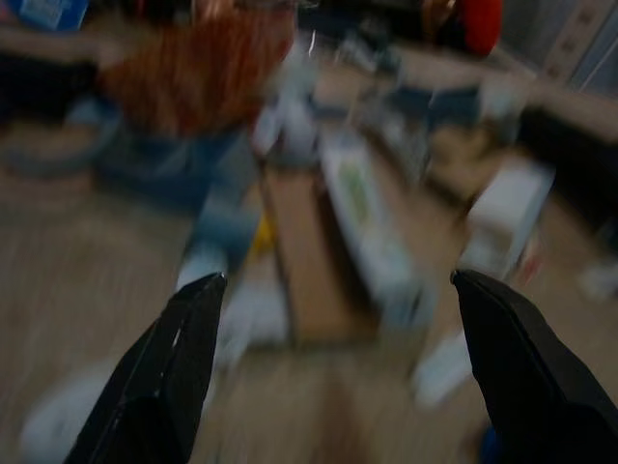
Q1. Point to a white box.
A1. (367, 226)

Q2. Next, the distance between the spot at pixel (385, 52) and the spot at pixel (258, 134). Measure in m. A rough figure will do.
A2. approximately 0.28 m

